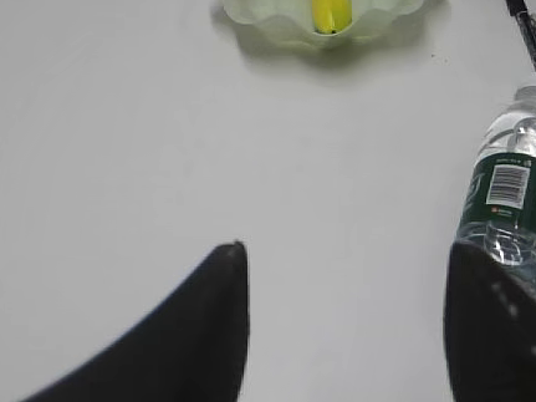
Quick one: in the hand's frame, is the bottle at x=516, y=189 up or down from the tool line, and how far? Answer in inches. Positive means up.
-3.5
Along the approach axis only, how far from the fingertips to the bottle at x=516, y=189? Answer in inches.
8.7
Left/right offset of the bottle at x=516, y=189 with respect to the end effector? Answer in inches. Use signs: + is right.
4.1
